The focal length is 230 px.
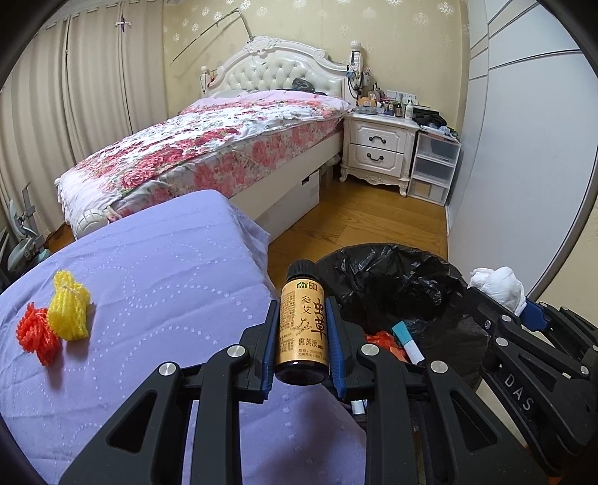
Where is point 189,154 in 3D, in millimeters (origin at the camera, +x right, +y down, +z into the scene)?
(-336, -287, 583)

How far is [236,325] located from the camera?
0.537ft

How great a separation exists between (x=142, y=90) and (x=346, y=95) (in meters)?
2.427

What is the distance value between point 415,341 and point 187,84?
11.375 ft

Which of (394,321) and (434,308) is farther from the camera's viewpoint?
(394,321)

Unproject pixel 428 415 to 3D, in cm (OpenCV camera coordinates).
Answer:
(4.0, 5.2, 5.0)

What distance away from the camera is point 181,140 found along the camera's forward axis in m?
0.644

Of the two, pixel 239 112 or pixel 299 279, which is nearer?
pixel 299 279

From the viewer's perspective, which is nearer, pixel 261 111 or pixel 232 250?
pixel 232 250

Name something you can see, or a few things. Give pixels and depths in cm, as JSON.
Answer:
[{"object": "lilac-covered desk", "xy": [168, 269], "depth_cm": 21.1}]

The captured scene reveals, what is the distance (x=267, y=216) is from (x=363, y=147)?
3.036 ft

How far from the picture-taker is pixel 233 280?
0.199 metres

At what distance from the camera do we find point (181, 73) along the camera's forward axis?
2074 millimetres

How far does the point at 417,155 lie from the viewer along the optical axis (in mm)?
1375

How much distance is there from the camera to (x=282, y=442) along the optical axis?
10.0 cm

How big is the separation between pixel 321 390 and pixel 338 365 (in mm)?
76

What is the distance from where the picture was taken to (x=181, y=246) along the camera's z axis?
237mm

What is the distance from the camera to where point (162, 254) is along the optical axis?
0.745 feet
